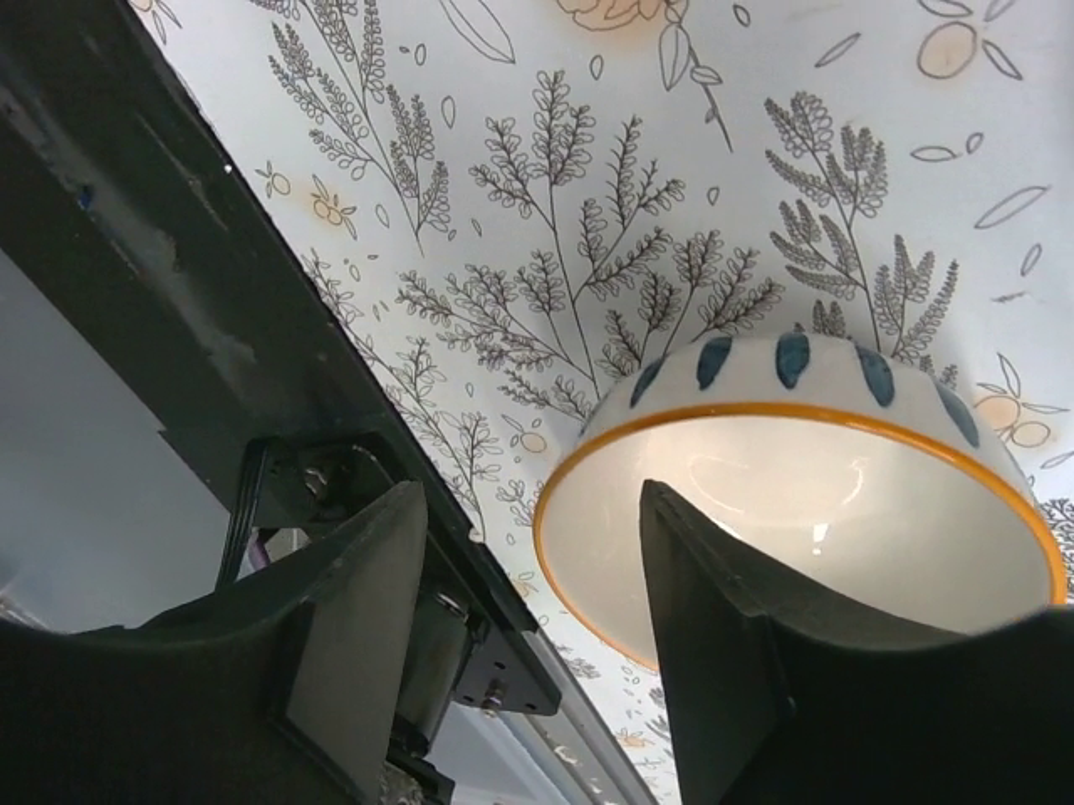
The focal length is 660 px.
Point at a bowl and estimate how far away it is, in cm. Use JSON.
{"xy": [823, 448], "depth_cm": 18.6}
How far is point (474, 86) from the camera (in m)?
0.15
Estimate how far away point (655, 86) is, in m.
0.14
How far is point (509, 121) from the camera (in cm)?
15.1
